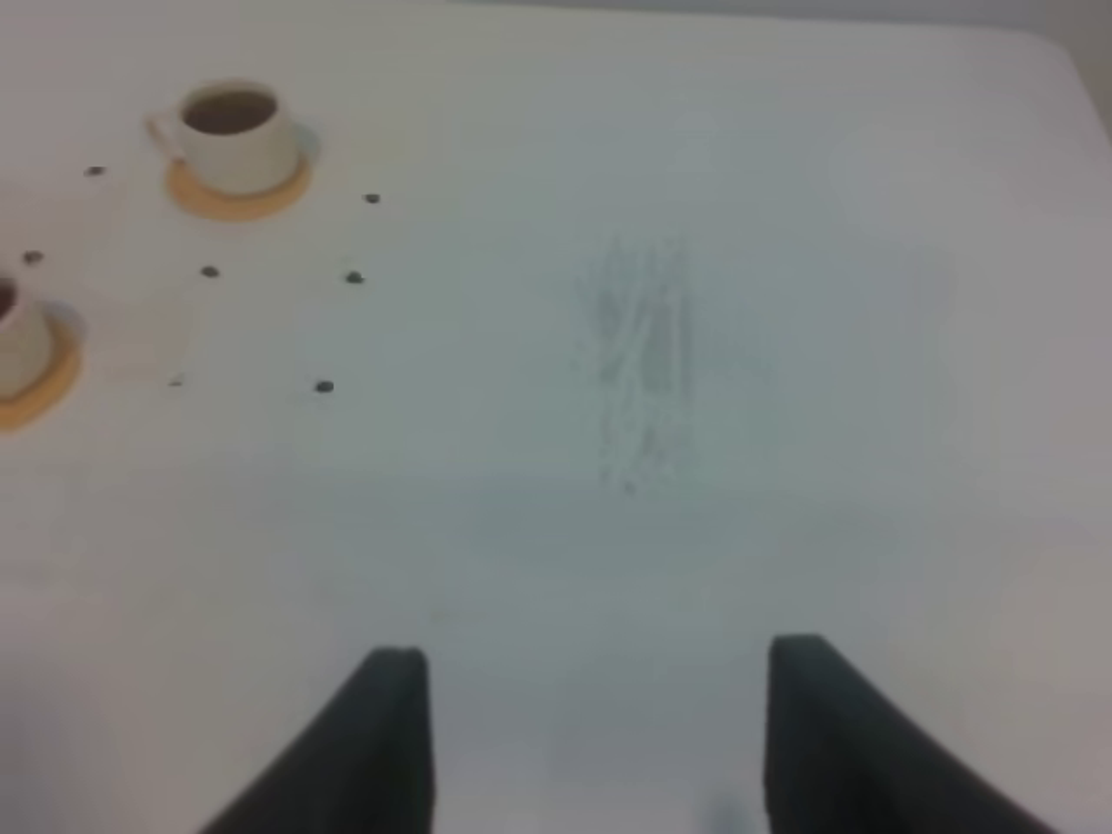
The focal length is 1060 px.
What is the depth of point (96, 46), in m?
0.643
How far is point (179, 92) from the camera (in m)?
0.613
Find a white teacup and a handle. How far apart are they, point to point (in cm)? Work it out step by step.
White teacup: pixel (230, 129), depth ~ 54.3 cm
Handle: pixel (160, 131), depth ~ 54.9 cm
Offset in the image plane ~ 3.7 cm
Depth offset = 54.9 - 54.3 = 0.6 cm
Straight-line distance = sqrt(offset in the image plane**2 + depth offset**2) = sqrt(3.7**2 + 0.6**2) = 3.7 cm
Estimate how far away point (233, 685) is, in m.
0.374
